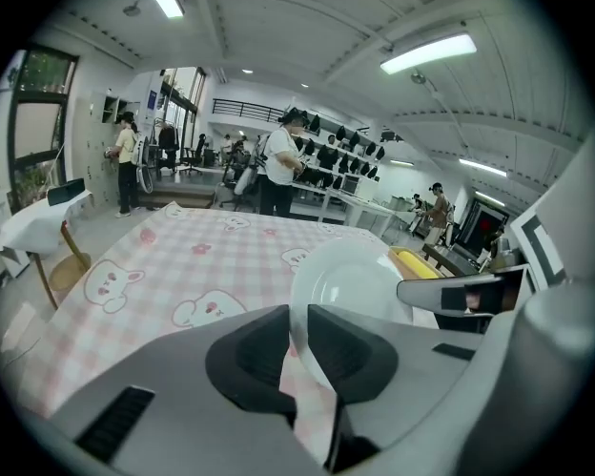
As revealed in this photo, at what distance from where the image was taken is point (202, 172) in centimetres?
348.8

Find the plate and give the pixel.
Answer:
[359,285]

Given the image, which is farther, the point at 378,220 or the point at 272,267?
the point at 378,220

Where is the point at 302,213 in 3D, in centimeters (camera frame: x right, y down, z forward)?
(10.9, -51.8, 297.1)

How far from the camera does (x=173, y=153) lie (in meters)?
2.909

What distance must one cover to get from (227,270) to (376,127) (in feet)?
13.360

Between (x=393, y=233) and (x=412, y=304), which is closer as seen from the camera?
(x=412, y=304)

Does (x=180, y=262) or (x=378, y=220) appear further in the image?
(x=378, y=220)

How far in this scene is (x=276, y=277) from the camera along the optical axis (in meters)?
0.231

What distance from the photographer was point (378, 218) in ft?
5.932

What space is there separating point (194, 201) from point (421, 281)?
2.871 metres

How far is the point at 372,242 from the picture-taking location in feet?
1.524

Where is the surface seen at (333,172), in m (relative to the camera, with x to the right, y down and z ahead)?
(0.642, -1.181, 2.413)

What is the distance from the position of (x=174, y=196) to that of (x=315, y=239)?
9.390ft

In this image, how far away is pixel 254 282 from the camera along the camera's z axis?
0.683 ft

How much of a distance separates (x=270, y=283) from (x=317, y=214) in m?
2.867

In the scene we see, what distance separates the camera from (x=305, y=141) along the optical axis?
2.078m

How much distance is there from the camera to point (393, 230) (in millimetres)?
3294
